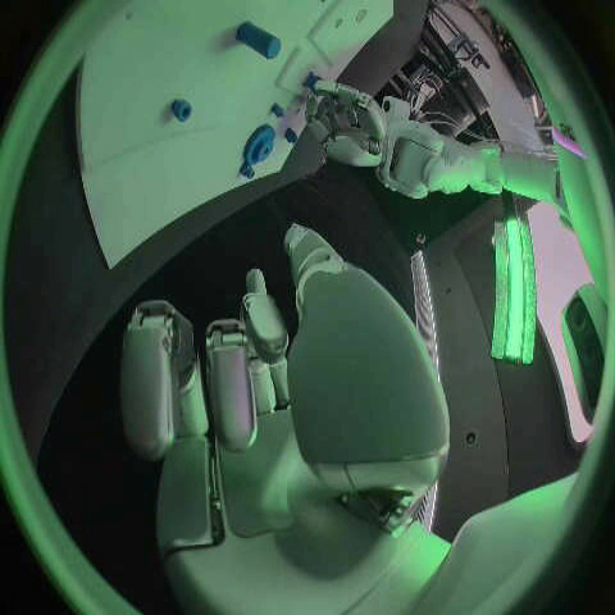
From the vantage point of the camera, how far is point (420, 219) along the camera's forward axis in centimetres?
219.1

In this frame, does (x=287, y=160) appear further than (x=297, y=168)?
No

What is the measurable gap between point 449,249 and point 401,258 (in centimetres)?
80.6

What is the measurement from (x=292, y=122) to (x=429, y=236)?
296.6 centimetres

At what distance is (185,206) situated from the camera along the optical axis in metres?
0.188

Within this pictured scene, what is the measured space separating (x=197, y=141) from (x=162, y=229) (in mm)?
116

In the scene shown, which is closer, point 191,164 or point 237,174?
point 191,164

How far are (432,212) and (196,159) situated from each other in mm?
3111

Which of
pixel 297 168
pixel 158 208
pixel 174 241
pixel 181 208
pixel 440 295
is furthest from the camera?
pixel 440 295

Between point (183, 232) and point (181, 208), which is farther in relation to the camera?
point (183, 232)

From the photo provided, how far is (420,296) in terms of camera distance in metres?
1.947

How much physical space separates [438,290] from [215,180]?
2428mm

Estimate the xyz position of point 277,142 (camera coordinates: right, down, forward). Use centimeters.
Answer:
(-4.8, -25.3, 27.2)

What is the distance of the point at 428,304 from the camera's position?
179.0cm

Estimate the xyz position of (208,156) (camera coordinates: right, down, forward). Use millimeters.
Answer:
(-116, -148, 163)

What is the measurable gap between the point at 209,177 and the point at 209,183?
0.034 ft

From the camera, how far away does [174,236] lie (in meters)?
0.223

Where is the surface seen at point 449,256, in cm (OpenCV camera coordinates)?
(207.2, -57.1, 187.3)

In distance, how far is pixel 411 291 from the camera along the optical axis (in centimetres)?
206.5

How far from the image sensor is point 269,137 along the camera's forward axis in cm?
21.6

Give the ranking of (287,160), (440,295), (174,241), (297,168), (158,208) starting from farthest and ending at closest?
(440,295), (297,168), (287,160), (174,241), (158,208)

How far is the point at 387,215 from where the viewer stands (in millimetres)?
2257

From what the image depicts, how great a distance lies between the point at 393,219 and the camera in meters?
2.262
